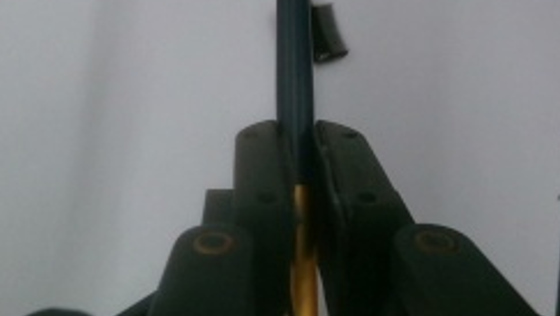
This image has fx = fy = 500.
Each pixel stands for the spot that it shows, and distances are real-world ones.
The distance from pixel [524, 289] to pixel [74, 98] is 188 mm.
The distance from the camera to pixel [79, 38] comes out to 188 mm.
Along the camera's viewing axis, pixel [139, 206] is 182 mm out.
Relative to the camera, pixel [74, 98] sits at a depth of 184 mm.
